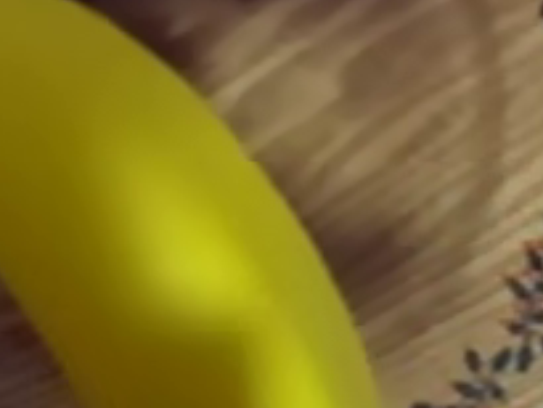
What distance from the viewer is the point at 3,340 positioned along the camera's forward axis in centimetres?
30.8

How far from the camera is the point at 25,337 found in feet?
1.017

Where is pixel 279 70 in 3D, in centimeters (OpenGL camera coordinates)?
(0.2, 4.1, -31.8)

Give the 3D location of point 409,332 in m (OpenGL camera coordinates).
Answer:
(0.043, -0.040, -0.318)

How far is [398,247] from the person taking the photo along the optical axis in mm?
321

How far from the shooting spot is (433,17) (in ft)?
1.055

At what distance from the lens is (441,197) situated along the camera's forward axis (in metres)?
0.322

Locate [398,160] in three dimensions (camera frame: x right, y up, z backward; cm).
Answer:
(4.0, 1.4, -32.1)

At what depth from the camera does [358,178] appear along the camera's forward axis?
32.0 centimetres

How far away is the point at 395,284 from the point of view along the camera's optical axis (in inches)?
12.64

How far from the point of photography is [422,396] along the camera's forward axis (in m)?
0.316

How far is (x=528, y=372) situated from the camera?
31.7 centimetres

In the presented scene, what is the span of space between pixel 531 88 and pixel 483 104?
0.64 inches
